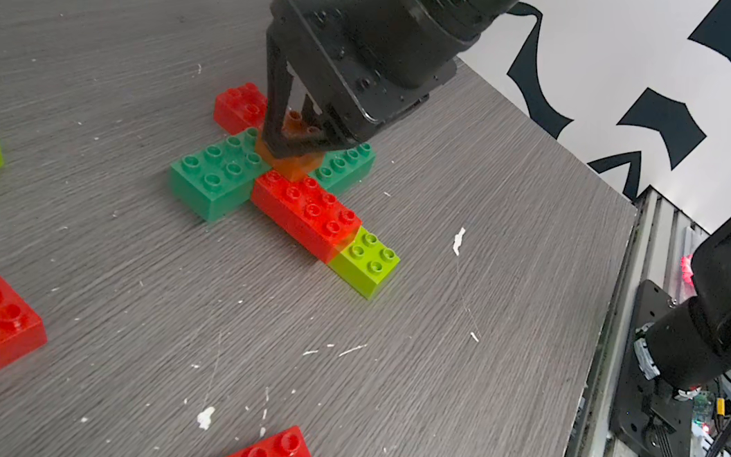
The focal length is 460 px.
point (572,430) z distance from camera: 12.5in
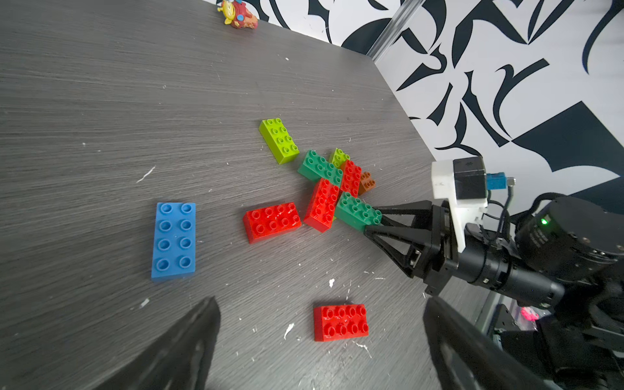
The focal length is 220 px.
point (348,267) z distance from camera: 12.3in
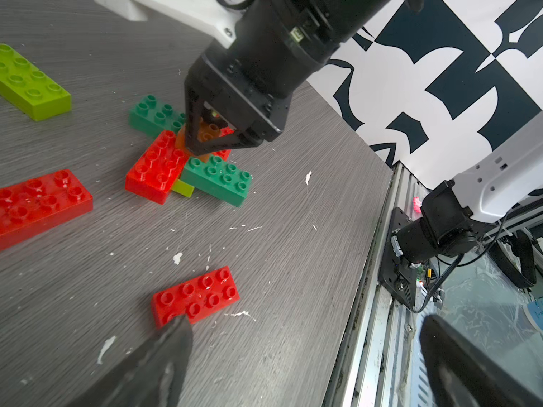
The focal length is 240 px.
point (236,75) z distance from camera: 6.4in
